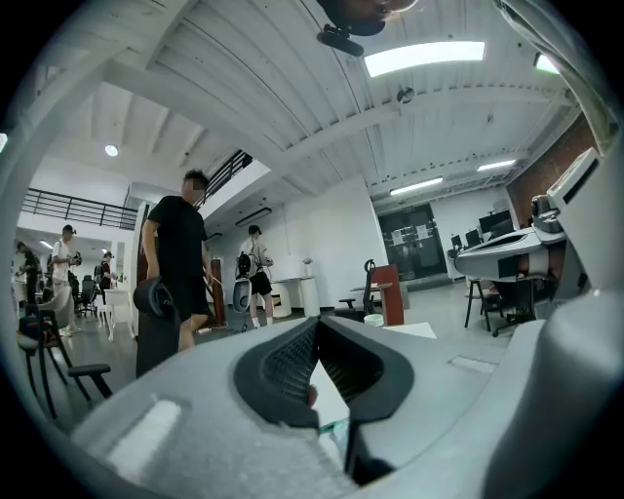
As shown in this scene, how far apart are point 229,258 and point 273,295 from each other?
2025 millimetres

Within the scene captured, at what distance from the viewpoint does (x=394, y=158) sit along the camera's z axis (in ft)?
7.557

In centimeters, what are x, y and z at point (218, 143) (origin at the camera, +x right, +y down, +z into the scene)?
(-236.8, -257.5, 285.8)

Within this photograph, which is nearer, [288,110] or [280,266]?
[288,110]

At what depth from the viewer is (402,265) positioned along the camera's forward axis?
415.5 centimetres

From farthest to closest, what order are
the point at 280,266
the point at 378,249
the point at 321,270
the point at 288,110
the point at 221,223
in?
1. the point at 221,223
2. the point at 280,266
3. the point at 321,270
4. the point at 378,249
5. the point at 288,110

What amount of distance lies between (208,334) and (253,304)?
100.8 cm

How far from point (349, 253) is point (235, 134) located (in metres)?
2.472

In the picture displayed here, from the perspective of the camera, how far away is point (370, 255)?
2.469 metres

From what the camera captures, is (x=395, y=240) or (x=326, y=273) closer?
(x=326, y=273)

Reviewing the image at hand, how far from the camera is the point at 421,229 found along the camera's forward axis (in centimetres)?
399.8

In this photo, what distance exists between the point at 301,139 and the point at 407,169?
2.333 metres

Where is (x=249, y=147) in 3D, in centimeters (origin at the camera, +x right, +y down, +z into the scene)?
(-78.8, -121.4, 152.1)

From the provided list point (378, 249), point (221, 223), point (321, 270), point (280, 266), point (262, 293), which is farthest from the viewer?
point (221, 223)

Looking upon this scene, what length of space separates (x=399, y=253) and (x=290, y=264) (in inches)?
133.65

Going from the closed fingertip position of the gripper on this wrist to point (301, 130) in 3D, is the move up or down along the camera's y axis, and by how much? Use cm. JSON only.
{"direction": "up", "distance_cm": 159.0}

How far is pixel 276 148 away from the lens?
5.929 ft

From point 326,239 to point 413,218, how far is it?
330.3 cm

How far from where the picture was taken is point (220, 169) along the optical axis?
3.199 meters

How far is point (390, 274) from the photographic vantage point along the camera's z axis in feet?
7.175

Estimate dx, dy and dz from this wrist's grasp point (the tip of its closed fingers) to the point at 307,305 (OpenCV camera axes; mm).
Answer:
(-107, 1012, 2386)

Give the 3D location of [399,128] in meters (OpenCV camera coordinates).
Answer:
(1.271, -1.745, 1.626)

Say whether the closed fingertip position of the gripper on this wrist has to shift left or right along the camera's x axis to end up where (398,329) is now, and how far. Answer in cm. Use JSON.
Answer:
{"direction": "right", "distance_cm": 37.5}

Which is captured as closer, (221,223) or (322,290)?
(322,290)

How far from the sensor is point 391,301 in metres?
2.116

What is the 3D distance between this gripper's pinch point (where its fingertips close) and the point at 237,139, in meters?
2.001

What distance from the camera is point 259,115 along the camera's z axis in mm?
1317
